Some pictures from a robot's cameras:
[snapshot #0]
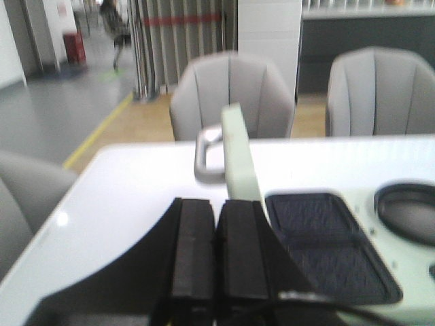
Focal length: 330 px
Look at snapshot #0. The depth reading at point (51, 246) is 0.608 m.
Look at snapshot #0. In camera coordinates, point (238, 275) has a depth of 0.078 m.
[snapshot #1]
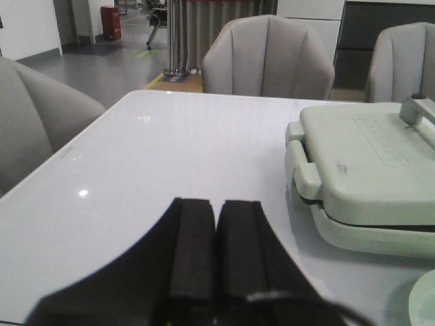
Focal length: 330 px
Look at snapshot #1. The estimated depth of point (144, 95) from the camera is 0.912 m.
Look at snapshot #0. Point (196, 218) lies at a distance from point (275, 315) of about 0.040 m.
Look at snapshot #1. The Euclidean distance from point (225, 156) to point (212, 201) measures 0.142 m.
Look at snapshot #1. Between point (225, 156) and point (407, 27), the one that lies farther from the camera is point (407, 27).
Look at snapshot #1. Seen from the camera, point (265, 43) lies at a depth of 1.334 m.
